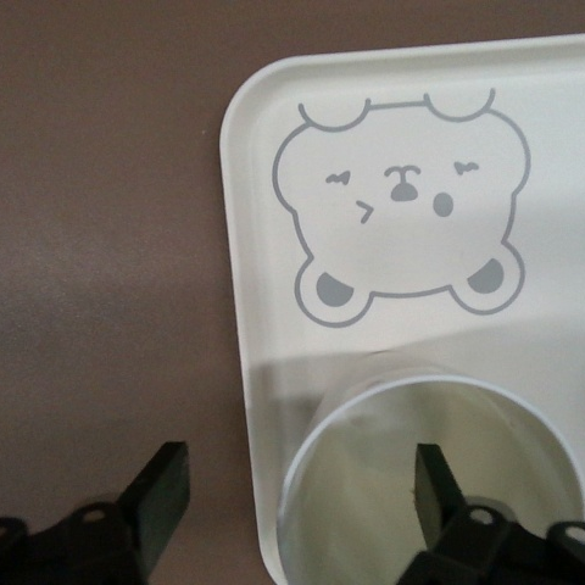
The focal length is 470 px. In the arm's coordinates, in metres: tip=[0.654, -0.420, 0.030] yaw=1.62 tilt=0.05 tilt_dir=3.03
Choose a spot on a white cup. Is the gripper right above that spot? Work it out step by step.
White cup: pixel (349, 530)
Spot straight below the gripper: (300, 476)
Error right in the picture ≈ 0.016 m
Error up in the picture ≈ -0.016 m
Picture right, in the arm's axes = (cos(yaw), sin(yaw)) = (cos(1.62), sin(1.62)) = (-0.049, 0.999)
Picture up, in the arm's axes = (-sin(yaw), cos(yaw)) = (-0.999, -0.049)
Move = error right * picture right + error up * picture up = 0.016 * (-0.049, 0.999) + (-0.016) * (-0.999, -0.049) = (0.015, 0.017) m
Target = tip + move = (0.654, -0.420) + (0.015, 0.017) = (0.669, -0.403) m
Length of the move = sqrt(0.015^2 + 0.017^2) = 0.023 m
Lined up (within 0.02 m)? 0.023 >= 0.02, so no
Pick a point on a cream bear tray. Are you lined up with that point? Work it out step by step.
Cream bear tray: pixel (488, 210)
Spot straight below the gripper: (300, 476)
Error right in the picture ≈ 0.076 m
Error up in the picture ≈ 0.095 m
Picture right, in the arm's axes = (cos(yaw), sin(yaw)) = (cos(1.62), sin(1.62)) = (-0.049, 0.999)
Picture up, in the arm's axes = (-sin(yaw), cos(yaw)) = (-0.999, -0.049)
Move = error right * picture right + error up * picture up = 0.076 * (-0.049, 0.999) + 0.095 * (-0.999, -0.049) = (-0.099, 0.071) m
Target = tip + move = (0.654, -0.420) + (-0.099, 0.071) = (0.555, -0.349) m
Length of the move = sqrt((-0.099)^2 + 0.071^2) = 0.122 m
Lined up (within 0.02 m)? 0.122 >= 0.02, so no
